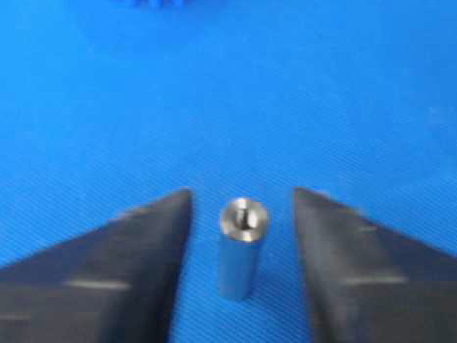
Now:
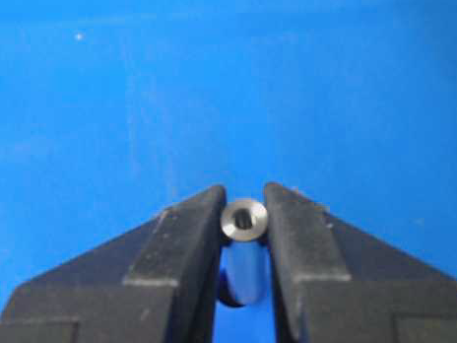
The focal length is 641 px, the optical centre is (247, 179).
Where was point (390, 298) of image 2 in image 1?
on the gripper
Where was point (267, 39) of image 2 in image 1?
out of view
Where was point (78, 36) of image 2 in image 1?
out of view
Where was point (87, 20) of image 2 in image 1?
out of view
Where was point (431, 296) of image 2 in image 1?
on the gripper
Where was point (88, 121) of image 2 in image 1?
out of view
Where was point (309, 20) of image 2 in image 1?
out of view
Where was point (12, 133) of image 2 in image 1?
out of view
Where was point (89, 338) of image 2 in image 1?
on the gripper
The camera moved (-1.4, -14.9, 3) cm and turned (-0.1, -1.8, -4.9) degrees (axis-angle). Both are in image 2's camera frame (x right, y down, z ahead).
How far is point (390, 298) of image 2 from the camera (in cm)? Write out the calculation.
Same point in image 1: it moves with the camera, so can't triangulate
Depth ≈ 8.3 cm
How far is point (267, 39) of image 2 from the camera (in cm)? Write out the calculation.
Same point in image 1: out of view, so can't triangulate
Depth ≈ 29.3 cm
